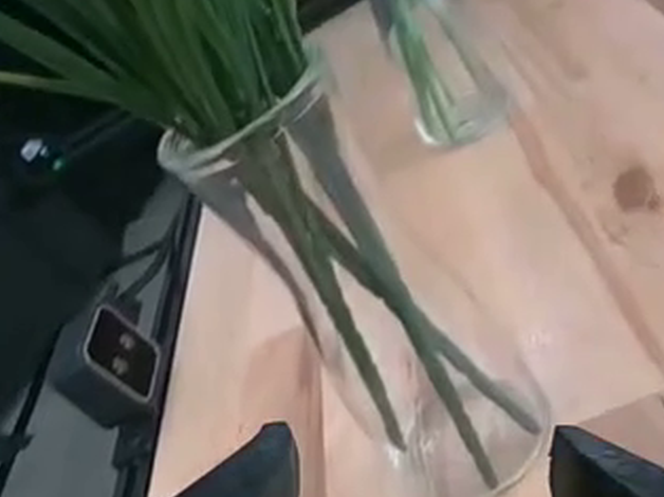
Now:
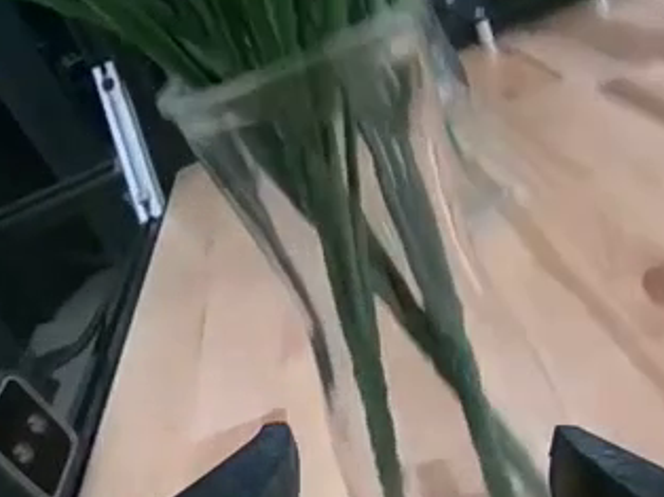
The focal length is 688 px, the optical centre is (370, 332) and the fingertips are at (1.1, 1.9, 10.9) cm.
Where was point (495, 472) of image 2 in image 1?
[437, 374]
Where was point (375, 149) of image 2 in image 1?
[313, 160]
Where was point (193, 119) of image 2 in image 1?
[196, 167]
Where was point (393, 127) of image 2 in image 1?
[323, 144]
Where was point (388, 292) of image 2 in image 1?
[338, 255]
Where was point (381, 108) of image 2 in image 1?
[313, 134]
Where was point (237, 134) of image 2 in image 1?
[225, 175]
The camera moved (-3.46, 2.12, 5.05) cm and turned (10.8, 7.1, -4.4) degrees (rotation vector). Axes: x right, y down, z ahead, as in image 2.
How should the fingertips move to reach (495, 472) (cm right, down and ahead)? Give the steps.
In image 1: (437, 374)
Lens distortion: small
With the camera's turn undone = (437, 374) rotated by (-10.8, -7.1, 4.4) degrees = (343, 509)
Shift in x = 343 - 495 = -152 px
Pixels from centre = 343 - 370 = -27 px
Depth = (focal length * move right - pixels from centre * move ahead) / shift = (688 * (-3.46) - (-27) * 5.05) / (-152) = (-2380.48 - (-136.35)) / (-152) = -2244.13 / (-152) = 14.8 cm
Right of the camera = (x - centre x) * depth / focal length = (495 - 370) * 14.8 / 688 = 2.7 cm
Down from the camera = (y - centre y) * depth / focal length = (472 - 332) * 14.8 / 688 = 3.0 cm
Offset = (right, down, depth) - fingertips = (2.7, 3.0, 14.8) - (1.1, 1.9, 10.9) = (1.6, 1.1, 3.9) cm
If I closed now, would that point be between the fingertips? no
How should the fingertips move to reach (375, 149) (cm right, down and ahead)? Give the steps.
In image 1: (313, 160)
Lens distortion: small
With the camera's turn undone = (313, 160) rotated by (-10.8, -7.1, 4.4) degrees = (237, 284)
Shift in x = 237 - 375 = -138 px
Pixels from centre = 237 - 370 = -133 px
Depth = (focal length * move right - pixels from centre * move ahead) / shift = (688 * (-3.46) - (-133) * 5.05) / (-138) = (-2380.48 - (-671.65)) / (-138) = -1708.83 / (-138) = 12.4 cm
Right of the camera = (x - centre x) * depth / focal length = (375 - 370) * 12.4 / 688 = 0.1 cm
Down from the camera = (y - centre y) * depth / focal length = (149 - 332) * 12.4 / 688 = -3.3 cm
Offset = (right, down, depth) - fingertips = (0.1, -3.3, 12.4) - (1.1, 1.9, 10.9) = (-1.0, -5.2, 1.5) cm
If I closed now, would that point be between the fingertips? no
